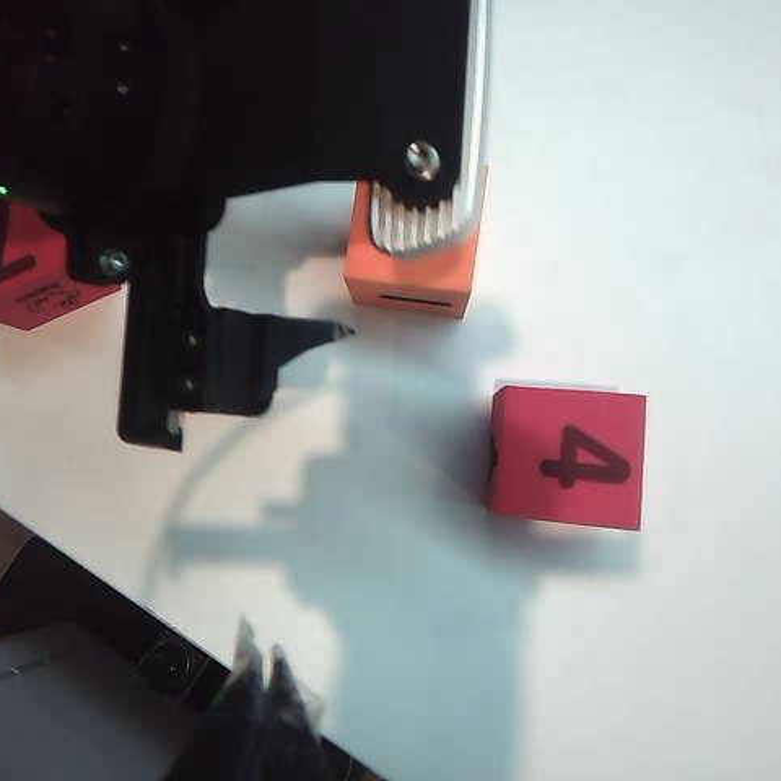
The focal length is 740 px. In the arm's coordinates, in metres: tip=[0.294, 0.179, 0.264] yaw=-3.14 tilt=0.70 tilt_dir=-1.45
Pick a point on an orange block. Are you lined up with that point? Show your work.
Orange block: at (433, 283)
Where the gripper would land if it went straight down: (373, 550)
Offset right in the picture ≈ 0.025 m
Offset up in the picture ≈ 0.104 m
Picture right, in the arm's axes = (cos(yaw), sin(yaw)) = (cos(-3.14), sin(-3.14)) = (-1.000, -0.002)
Picture up, in the arm's axes = (-sin(yaw), cos(yaw)) = (0.002, -1.000)
Move = offset right · picture right + offset up · picture up = 0.025 · (-1.000, -0.002) + 0.104 · (0.002, -1.000) = (-0.025, -0.104) m
Target = tip + move = (0.294, 0.179) + (-0.025, -0.104) = (0.269, 0.075) m
Distance to move = √((-0.025)² + (-0.104)²) = 0.107 m
Lined up (within 0.02 m)? 0.107 ≥ 0.02, so no
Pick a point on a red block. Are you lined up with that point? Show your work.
Red block: at (568, 446)
Where the gripper would land if it went straight down: (373, 550)
Offset right in the picture ≈ 0.074 m
Offset up in the picture ≈ 0.043 m
Picture right, in the arm's axes = (cos(yaw), sin(yaw)) = (cos(-3.14), sin(-3.14)) = (-1.000, -0.002)
Picture up, in the arm's axes = (-sin(yaw), cos(yaw)) = (0.002, -1.000)
Move = offset right · picture right + offset up · picture up = 0.074 · (-1.000, -0.002) + 0.043 · (0.002, -1.000) = (-0.074, -0.043) m
Target = tip + move = (0.294, 0.179) + (-0.074, -0.043) = (0.220, 0.136) m
Distance to move = √((-0.074)² + (-0.043)²) = 0.086 m
Lined up (within 0.02 m)? 0.086 ≥ 0.02, so no
